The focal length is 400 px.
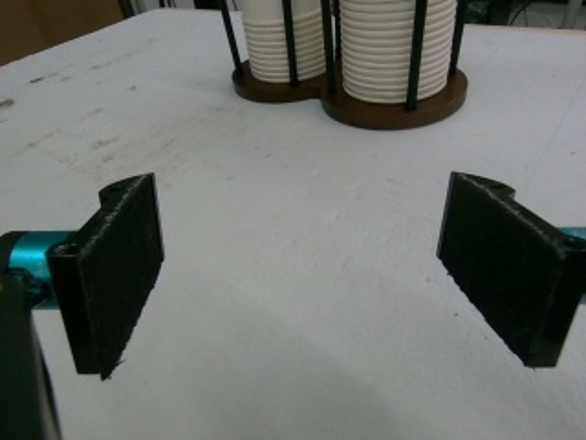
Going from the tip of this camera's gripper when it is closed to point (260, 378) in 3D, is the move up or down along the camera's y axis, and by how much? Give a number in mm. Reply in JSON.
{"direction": "down", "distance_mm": 54}

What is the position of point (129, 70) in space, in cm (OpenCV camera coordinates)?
(-19.4, -17.6, 45.7)

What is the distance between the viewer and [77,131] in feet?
1.133

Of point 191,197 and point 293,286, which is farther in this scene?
point 191,197

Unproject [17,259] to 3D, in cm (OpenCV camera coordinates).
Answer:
(-5.5, 0.8, 7.6)

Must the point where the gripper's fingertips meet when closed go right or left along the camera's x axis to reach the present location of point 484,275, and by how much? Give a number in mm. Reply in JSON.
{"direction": "right", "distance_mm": 43}

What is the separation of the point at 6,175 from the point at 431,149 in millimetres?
317

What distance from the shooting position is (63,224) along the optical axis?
0.794ft

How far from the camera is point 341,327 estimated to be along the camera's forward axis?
0.165 m

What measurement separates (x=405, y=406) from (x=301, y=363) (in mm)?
40

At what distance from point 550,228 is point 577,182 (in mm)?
164

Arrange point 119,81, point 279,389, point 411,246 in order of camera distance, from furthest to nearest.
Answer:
point 119,81, point 411,246, point 279,389

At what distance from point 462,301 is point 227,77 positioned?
1.034 ft

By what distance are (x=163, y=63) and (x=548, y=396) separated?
0.468 m

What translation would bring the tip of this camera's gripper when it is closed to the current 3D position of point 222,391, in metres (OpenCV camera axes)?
(-0.029, 0.059, 0.037)

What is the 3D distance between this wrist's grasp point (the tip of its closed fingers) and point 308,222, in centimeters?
10.3

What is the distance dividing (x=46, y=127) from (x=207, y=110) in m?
0.162

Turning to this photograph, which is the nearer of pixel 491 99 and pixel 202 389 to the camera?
pixel 202 389

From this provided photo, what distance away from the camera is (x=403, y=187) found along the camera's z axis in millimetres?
228

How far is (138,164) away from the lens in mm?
286

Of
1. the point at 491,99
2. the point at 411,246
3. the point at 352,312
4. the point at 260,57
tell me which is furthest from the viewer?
the point at 260,57

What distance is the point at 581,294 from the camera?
0.244 ft

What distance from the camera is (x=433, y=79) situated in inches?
10.84

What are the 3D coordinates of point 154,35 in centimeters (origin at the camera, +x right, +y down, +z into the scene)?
(-20.0, -26.6, 56.1)

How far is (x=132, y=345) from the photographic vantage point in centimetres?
16.9

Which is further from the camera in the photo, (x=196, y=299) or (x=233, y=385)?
(x=196, y=299)

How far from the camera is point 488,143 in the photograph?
0.819 feet
